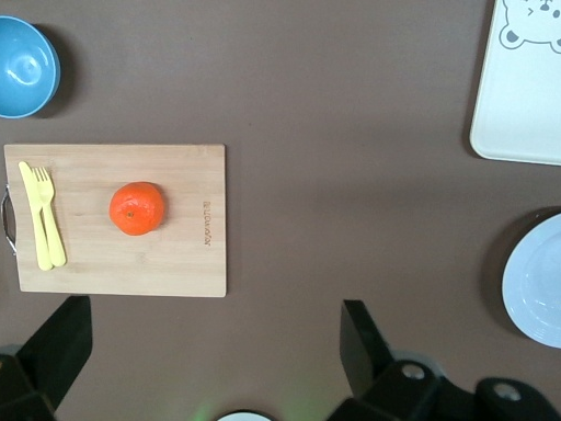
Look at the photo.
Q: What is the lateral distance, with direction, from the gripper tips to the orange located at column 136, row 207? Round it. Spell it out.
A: Left: fourteen centimetres
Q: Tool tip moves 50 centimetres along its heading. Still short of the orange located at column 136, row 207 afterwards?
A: Nope
